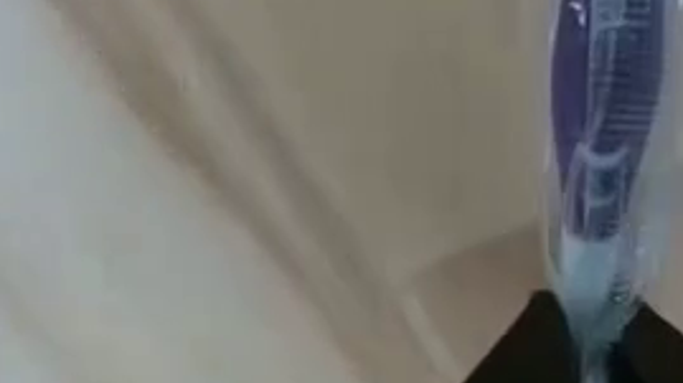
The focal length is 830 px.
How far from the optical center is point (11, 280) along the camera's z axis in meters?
0.121

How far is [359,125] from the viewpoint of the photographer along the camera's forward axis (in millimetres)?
105

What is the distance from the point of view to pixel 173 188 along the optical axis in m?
0.112

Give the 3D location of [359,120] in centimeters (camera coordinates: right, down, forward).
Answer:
(0.3, -0.9, 10.4)

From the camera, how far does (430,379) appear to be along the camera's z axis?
12.1 cm

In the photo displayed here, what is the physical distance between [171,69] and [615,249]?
59 millimetres

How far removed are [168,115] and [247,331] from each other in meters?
0.033

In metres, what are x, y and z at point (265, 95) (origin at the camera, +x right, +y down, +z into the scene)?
(-0.009, -0.012, 0.105)

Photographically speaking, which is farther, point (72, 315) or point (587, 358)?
point (72, 315)

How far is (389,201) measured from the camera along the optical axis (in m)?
0.109

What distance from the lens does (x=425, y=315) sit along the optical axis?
0.116m

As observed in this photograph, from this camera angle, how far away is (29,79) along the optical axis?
10.8 cm

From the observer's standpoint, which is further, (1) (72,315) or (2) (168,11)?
(1) (72,315)

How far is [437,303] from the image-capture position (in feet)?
0.377

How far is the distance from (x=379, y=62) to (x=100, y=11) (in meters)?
0.033
